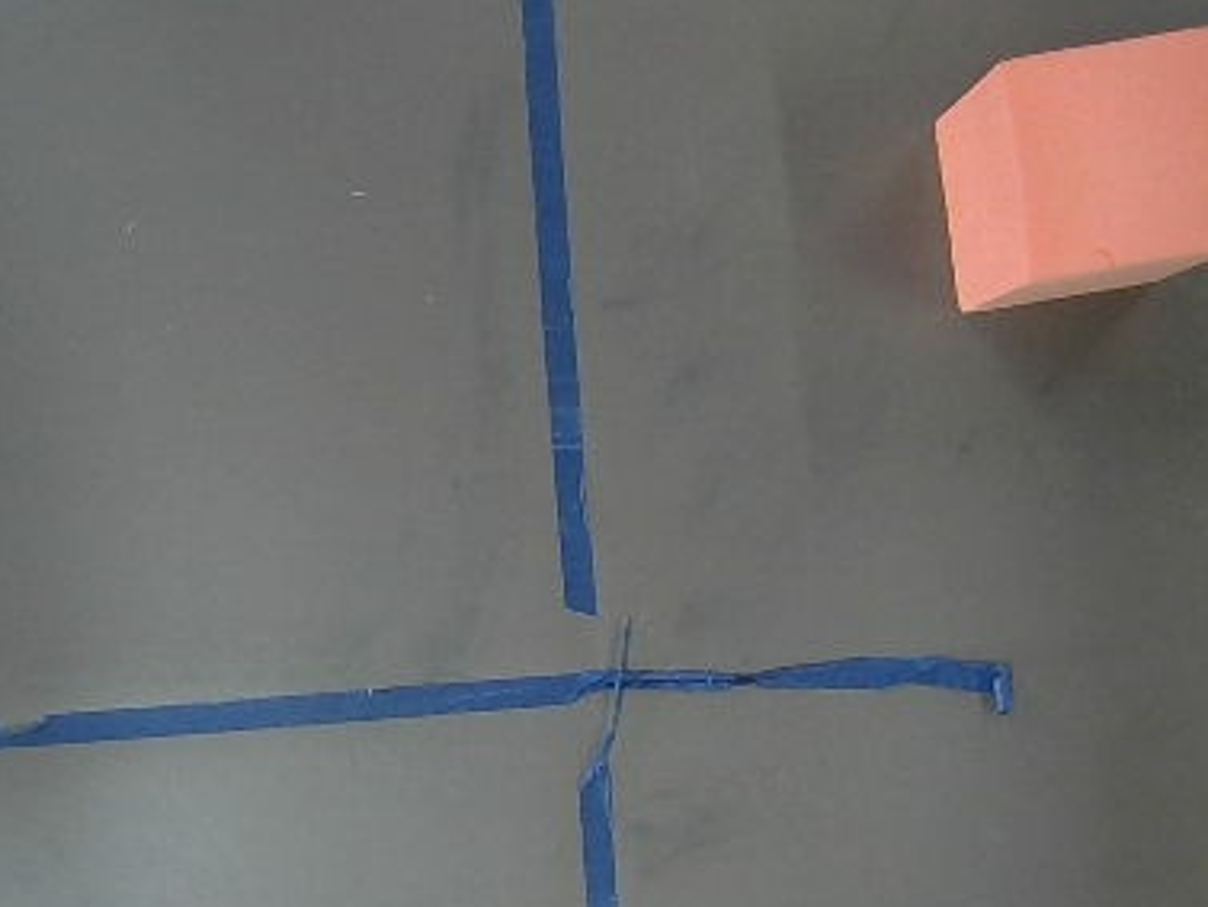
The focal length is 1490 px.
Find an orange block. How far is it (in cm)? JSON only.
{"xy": [1087, 158], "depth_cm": 40.5}
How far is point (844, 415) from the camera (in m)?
0.469
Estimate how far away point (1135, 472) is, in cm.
47.0
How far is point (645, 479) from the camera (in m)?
0.471
